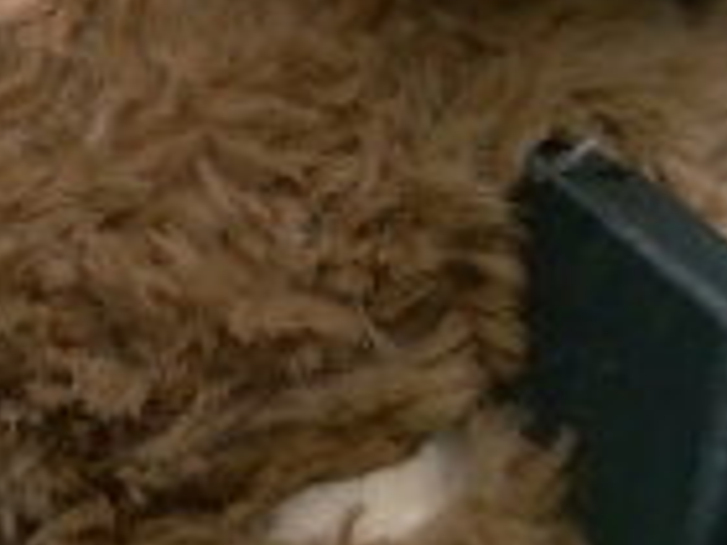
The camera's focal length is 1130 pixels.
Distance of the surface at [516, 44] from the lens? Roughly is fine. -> approximately 10 cm
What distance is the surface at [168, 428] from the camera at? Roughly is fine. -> approximately 9 cm
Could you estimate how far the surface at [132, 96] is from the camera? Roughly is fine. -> approximately 9 cm
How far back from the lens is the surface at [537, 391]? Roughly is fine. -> approximately 10 cm
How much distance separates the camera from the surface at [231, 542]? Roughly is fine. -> approximately 10 cm
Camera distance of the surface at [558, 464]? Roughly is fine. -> approximately 10 cm
